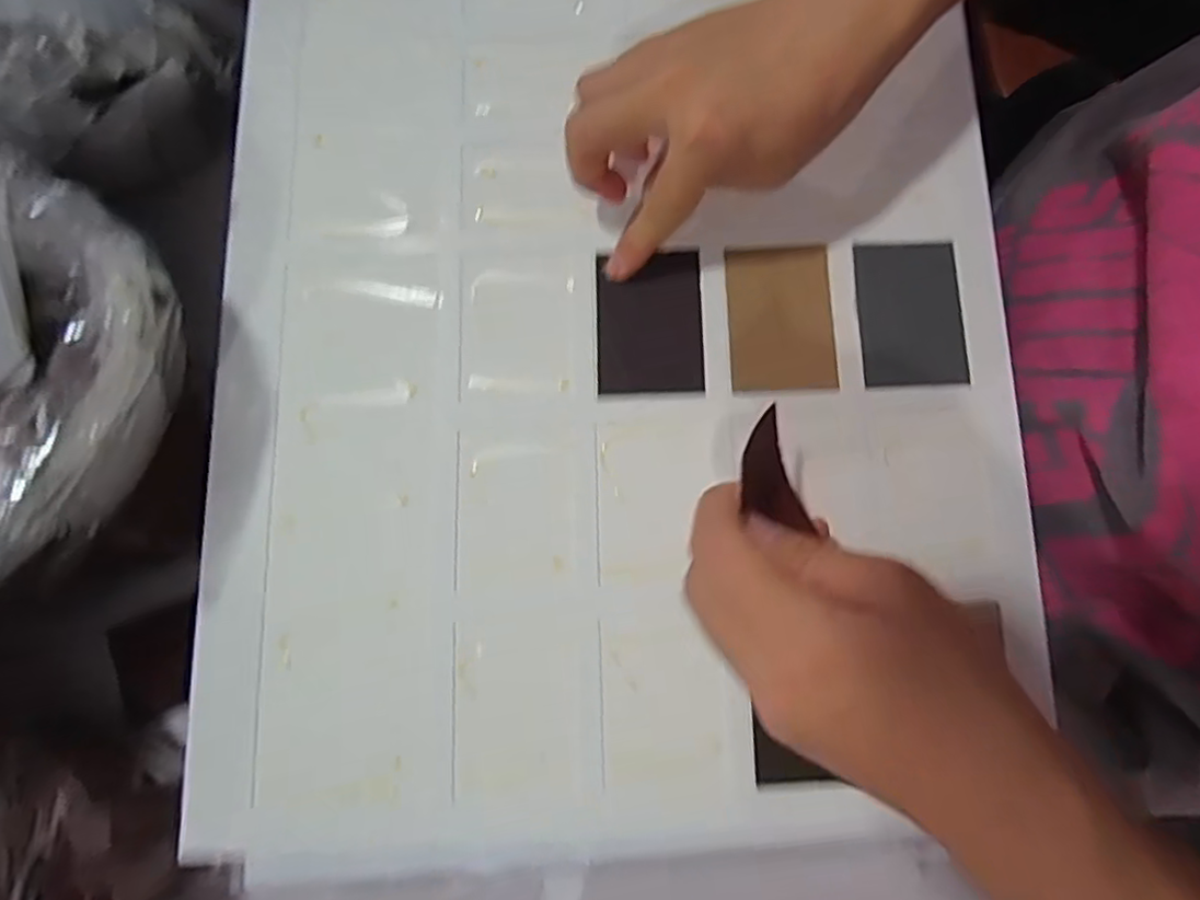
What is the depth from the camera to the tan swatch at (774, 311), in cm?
32.2
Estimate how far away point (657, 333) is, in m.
0.319
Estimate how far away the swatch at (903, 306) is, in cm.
32.3
